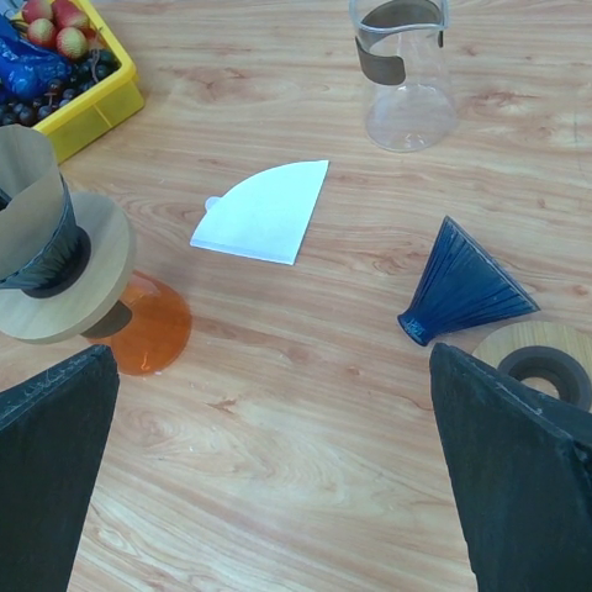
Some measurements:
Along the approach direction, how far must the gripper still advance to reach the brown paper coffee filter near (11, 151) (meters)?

Approx. 0.188m

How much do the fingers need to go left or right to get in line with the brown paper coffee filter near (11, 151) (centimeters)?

15.4cm left

